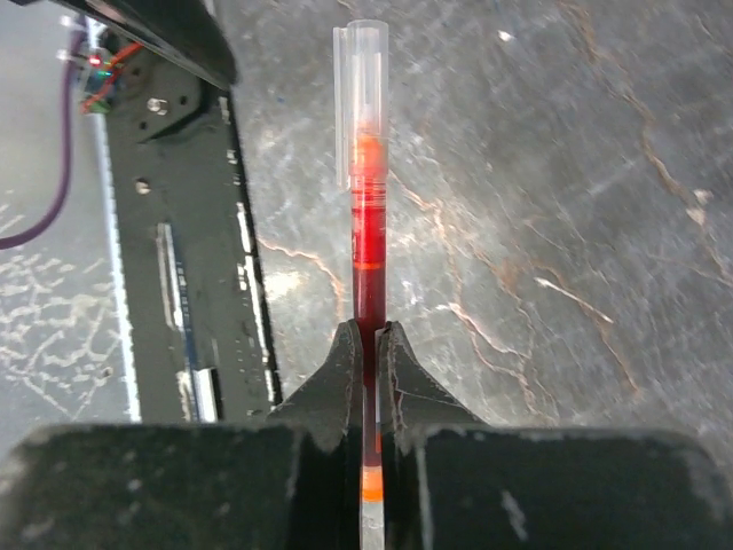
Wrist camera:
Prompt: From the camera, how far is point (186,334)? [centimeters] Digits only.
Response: 31.2

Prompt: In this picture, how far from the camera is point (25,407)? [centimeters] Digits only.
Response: 40.4

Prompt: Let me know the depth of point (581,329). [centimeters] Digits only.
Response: 19.5

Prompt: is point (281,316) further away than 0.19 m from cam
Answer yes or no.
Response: yes

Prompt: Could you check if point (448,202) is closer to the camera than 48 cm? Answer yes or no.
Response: yes

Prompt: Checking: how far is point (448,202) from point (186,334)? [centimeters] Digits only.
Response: 18.6

